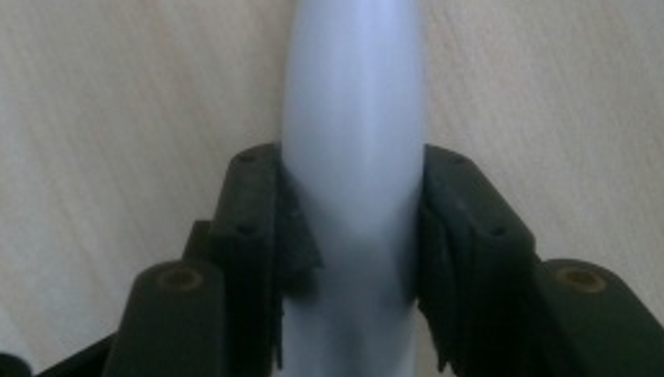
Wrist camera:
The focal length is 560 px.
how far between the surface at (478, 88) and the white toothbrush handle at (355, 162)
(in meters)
0.047 meters

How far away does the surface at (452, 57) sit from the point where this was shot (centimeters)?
11.6 centimeters

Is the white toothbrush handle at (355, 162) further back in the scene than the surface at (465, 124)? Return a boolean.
false

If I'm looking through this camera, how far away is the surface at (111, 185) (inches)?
4.6 inches

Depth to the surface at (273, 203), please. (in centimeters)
7.8 centimeters

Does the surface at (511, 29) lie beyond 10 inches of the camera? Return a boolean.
false

